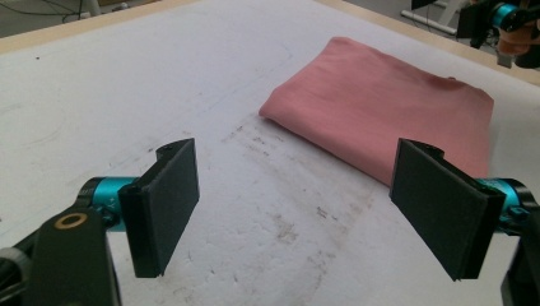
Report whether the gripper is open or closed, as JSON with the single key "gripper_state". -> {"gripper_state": "open"}
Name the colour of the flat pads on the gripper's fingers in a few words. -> Black
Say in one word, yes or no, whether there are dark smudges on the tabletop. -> Yes
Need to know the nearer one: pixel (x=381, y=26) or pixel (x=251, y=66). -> pixel (x=251, y=66)
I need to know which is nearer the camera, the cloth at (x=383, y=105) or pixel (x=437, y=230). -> pixel (x=437, y=230)
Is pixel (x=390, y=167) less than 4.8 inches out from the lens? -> no
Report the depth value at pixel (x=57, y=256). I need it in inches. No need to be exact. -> 2 inches
